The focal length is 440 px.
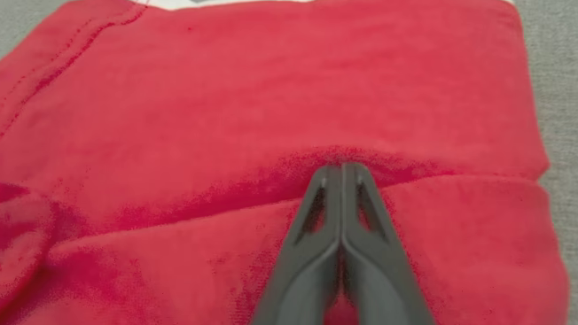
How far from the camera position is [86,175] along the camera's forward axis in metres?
0.13

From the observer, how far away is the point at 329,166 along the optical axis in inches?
4.20

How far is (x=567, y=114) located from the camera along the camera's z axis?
0.488ft

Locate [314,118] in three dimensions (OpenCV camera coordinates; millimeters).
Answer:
(7, -13, 125)

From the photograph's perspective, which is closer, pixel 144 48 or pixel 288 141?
pixel 288 141

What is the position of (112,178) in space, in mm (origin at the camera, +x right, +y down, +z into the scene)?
(-51, 5, 132)

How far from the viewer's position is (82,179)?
13.4 cm

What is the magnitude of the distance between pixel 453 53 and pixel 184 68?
3.47 inches

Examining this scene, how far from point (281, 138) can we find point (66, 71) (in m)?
0.09

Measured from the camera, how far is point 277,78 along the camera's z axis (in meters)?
0.14

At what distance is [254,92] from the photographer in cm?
13.7

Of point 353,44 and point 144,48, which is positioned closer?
point 353,44

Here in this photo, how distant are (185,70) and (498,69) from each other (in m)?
0.10

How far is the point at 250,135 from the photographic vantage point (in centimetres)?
12.7

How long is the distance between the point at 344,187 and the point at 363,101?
39 millimetres

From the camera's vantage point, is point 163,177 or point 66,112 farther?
point 66,112

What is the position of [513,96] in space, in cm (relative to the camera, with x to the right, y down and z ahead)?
(6.5, -1.9, 12.1)

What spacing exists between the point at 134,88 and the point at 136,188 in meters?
0.04

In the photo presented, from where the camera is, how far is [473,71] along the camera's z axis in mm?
126

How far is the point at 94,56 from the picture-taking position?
16.2cm
